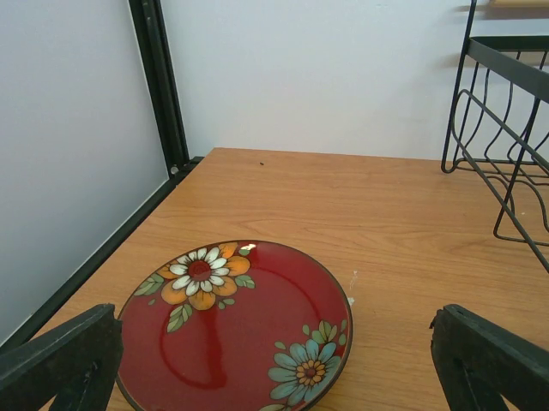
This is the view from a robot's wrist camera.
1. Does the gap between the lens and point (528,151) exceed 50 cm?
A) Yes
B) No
B) No
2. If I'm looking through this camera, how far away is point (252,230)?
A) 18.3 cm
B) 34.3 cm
B) 34.3 cm
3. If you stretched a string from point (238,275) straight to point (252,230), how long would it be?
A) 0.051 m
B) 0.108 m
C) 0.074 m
C) 0.074 m
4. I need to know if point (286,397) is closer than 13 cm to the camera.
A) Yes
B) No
B) No
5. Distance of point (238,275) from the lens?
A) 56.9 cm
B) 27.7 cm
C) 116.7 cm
B) 27.7 cm
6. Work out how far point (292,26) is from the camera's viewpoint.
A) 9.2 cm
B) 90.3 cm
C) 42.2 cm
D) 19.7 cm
C) 42.2 cm
